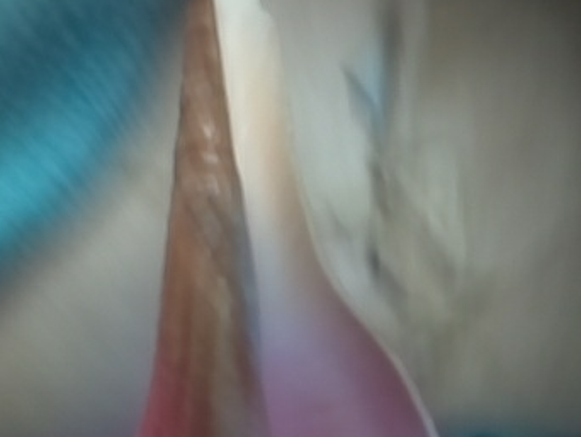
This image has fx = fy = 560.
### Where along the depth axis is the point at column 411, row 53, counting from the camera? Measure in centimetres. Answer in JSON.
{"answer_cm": 10.7}

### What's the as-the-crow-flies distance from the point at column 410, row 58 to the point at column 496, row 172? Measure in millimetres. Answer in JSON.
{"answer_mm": 26}

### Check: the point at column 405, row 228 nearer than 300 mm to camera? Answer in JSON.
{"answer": true}

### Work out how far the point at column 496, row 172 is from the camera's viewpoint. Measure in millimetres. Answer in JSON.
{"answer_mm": 107}

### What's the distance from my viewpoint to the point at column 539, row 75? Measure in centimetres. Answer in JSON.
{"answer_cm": 11.1}

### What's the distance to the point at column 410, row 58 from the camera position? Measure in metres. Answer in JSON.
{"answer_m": 0.107}

